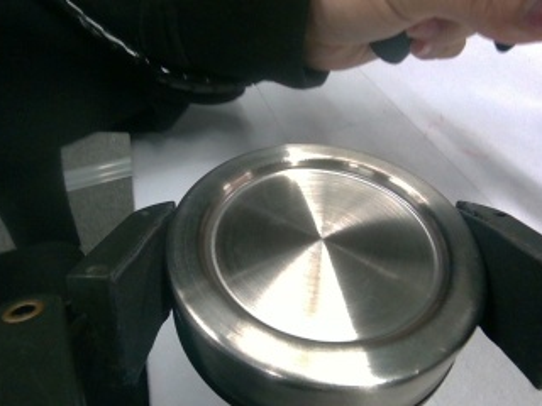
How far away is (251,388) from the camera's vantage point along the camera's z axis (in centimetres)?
6.5

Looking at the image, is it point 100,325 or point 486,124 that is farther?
point 486,124

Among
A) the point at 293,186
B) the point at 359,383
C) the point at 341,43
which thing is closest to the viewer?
the point at 359,383

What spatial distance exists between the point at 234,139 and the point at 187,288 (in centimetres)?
20.0

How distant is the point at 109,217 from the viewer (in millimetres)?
1126

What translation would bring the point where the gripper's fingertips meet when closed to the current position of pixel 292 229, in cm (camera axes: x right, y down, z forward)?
(-0.7, -0.1, -3.1)

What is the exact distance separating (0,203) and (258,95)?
12.03 inches

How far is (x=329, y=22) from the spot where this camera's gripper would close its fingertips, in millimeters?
106

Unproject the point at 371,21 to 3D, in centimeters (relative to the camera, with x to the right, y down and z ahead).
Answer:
(4.4, -8.0, 15.9)

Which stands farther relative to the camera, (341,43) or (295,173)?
(341,43)

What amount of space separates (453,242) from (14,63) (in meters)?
0.236

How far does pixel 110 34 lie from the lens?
19.4 centimetres

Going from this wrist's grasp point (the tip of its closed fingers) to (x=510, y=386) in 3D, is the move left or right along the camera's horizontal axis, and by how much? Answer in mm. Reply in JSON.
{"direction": "right", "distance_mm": 86}

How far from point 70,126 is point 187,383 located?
0.584 ft

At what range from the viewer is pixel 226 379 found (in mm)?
69

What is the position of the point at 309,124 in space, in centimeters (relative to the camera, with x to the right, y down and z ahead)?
(2.8, -5.8, 26.9)

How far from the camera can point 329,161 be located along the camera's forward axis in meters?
0.094

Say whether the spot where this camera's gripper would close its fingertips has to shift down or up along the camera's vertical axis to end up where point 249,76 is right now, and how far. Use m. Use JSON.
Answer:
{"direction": "up", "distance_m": 0.075}

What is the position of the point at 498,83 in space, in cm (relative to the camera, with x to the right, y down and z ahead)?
(18.8, -9.8, 29.6)

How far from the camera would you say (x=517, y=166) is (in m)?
0.231

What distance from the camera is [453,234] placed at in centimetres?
7.9

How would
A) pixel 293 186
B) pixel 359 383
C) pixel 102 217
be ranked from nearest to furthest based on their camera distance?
pixel 359 383
pixel 293 186
pixel 102 217

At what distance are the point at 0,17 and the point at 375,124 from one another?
22.9 centimetres

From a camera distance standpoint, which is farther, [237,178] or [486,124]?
[486,124]

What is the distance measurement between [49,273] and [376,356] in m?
0.207

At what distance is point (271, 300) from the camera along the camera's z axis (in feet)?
0.231

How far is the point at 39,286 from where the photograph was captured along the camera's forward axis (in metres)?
0.203
